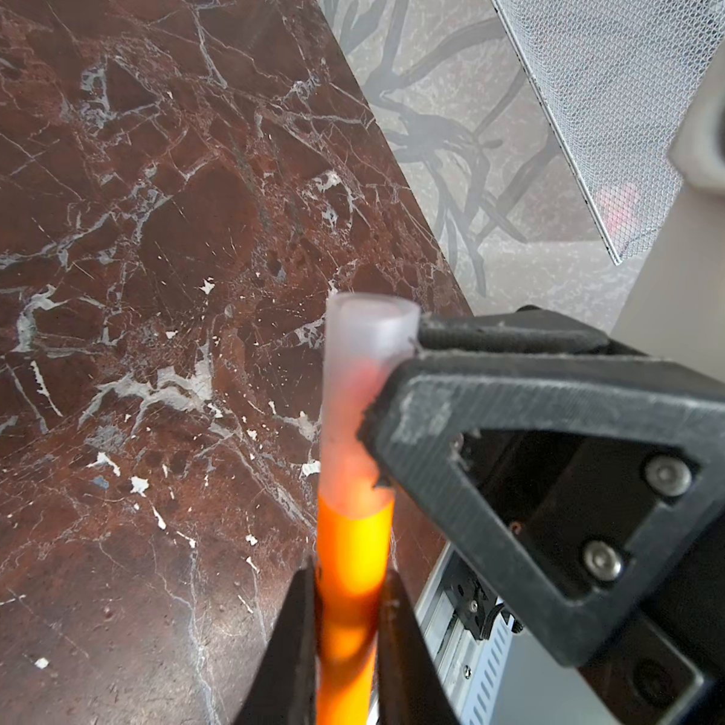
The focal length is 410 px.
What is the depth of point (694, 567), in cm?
8.8
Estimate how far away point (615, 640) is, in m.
0.090
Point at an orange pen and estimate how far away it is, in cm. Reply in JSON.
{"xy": [372, 323], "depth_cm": 6.4}
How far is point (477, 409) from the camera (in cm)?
6.6
